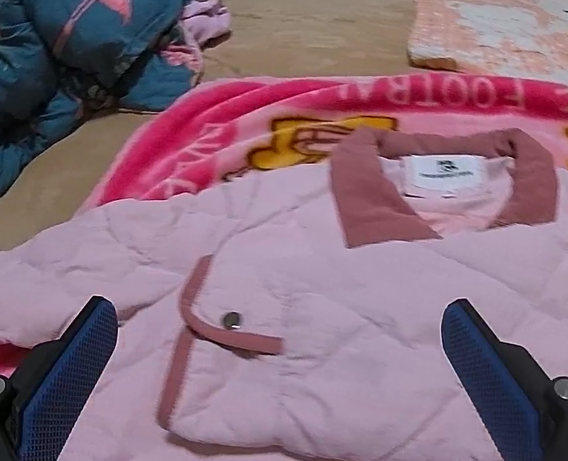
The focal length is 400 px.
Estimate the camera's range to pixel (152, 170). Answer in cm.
Close to 52 centimetres.
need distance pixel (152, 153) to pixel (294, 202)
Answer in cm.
They're about 25 centimetres apart.
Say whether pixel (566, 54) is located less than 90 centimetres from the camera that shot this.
yes
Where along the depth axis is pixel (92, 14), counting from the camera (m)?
About 0.59 metres.
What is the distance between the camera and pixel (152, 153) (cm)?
Around 53 centimetres.
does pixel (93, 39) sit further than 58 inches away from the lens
no
